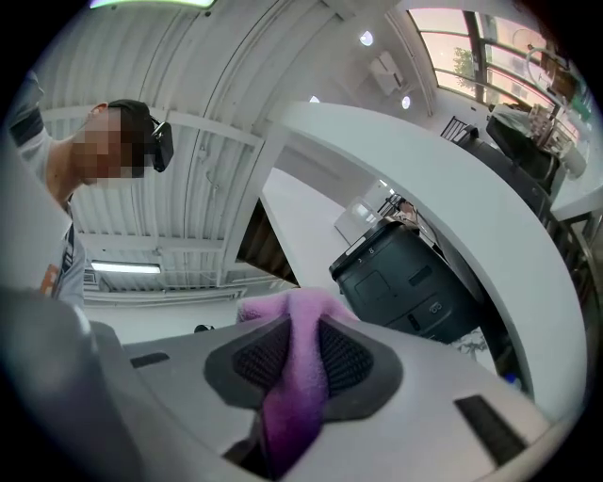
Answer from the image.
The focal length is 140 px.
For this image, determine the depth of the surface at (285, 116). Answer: Roughly 89 cm
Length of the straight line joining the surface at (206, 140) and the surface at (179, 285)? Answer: Roughly 293 cm
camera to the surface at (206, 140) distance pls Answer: Roughly 112 cm
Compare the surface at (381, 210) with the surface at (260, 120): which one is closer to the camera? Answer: The surface at (260, 120)
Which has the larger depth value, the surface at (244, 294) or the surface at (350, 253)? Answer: The surface at (244, 294)
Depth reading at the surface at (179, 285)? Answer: Roughly 247 cm
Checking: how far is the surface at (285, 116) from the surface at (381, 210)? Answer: Roughly 565 cm
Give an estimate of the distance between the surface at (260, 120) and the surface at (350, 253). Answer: Roughly 165 cm
